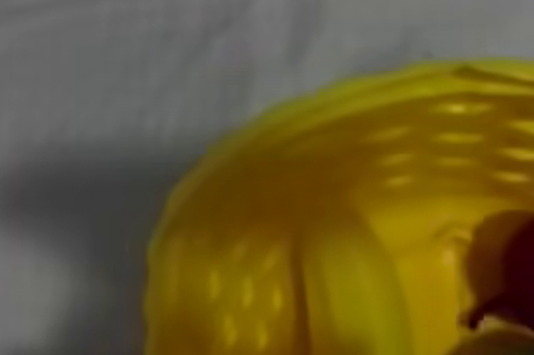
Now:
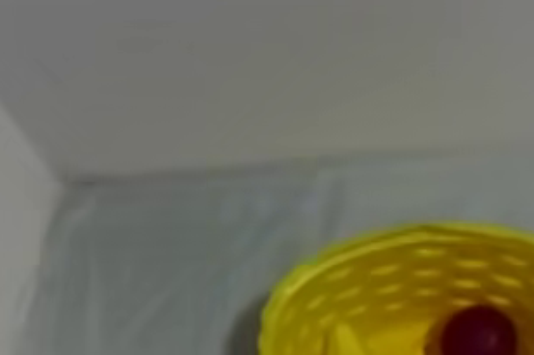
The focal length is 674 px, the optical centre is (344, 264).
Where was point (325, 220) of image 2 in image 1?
[289, 29]
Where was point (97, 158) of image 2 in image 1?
out of view
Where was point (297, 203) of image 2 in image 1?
[246, 3]
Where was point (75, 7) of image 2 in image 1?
out of view
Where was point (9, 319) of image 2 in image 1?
out of view
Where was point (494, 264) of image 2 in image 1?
out of view
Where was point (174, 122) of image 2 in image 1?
out of view
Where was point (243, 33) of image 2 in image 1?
out of view
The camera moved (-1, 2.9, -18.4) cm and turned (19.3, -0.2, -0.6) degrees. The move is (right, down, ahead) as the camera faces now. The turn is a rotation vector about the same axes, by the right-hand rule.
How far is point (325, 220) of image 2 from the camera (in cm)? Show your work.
In image 1: (289, 29)
Lens distortion: too large to triangulate
Estimated depth ≈ 52.0 cm
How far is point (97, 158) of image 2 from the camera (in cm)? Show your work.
In image 1: out of view, so can't triangulate
Estimated depth ≈ 54.0 cm
